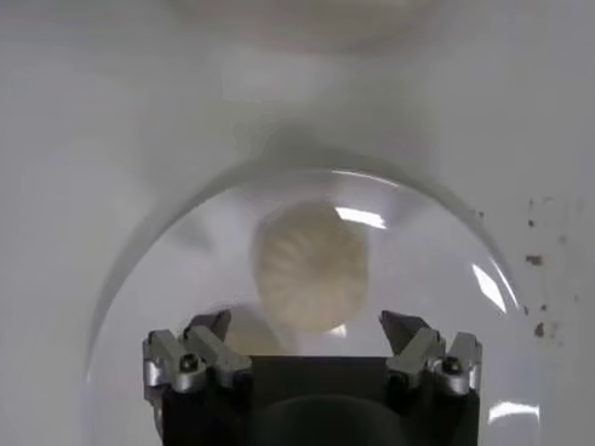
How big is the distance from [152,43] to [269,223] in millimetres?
163

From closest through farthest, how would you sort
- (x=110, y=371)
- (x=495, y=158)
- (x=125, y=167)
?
(x=110, y=371) < (x=125, y=167) < (x=495, y=158)

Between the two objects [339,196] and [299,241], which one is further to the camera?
[339,196]

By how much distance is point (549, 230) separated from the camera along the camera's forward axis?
1.095ft

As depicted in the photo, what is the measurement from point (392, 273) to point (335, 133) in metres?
0.115

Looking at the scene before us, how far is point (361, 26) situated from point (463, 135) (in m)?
0.120

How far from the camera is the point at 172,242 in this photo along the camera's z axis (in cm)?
26.6

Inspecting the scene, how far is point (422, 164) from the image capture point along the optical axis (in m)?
0.322

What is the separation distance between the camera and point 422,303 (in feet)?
0.999

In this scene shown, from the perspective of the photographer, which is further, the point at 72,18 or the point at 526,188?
the point at 526,188

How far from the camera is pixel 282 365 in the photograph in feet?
0.530

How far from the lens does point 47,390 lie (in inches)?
10.56

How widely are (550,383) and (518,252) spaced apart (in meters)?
0.108

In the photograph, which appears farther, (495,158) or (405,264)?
(495,158)

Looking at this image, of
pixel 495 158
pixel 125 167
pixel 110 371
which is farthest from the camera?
pixel 495 158

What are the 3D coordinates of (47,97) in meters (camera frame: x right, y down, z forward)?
(-0.181, -0.091, 0.285)

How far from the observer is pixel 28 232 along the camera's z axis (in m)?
0.276

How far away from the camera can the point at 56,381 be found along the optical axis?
270mm

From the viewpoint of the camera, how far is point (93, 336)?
275mm

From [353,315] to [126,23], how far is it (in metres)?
0.269

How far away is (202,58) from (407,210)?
0.623ft

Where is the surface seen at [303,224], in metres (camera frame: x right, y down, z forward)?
(0.004, 0.001, 0.266)

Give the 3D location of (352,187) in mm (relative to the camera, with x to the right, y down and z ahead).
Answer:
(38, -25, 284)
